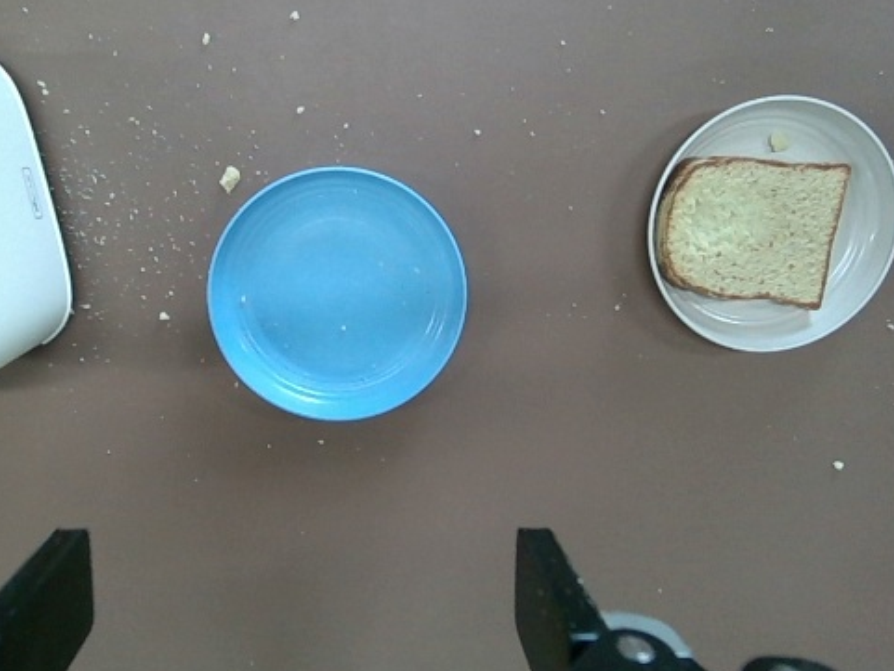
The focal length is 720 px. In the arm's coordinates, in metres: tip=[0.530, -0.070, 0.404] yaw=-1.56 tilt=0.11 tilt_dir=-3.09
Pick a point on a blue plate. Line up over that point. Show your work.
Blue plate: at (335, 272)
Where the gripper would land: (335, 249)
Error right in the picture ≈ 0.000 m
Error up in the picture ≈ -0.018 m
Picture right, in the arm's axes = (cos(yaw), sin(yaw)) = (cos(-1.56), sin(-1.56)) = (0.011, -1.000)
Picture up, in the arm's axes = (-sin(yaw), cos(yaw)) = (1.000, 0.011)
Move = error right × picture right + error up × picture up = 0.000 × (0.011, -1.000) + (-0.018) × (1.000, 0.011) = (-0.018, 0.000) m
Goal = tip + move = (0.530, -0.070) + (-0.018, 0.000) = (0.512, -0.070) m
Length of the move = √((-0.018)² + 0.000²) = 0.018 m
Already lined up (within 0.02 m)? 0.018 < 0.02, so yes
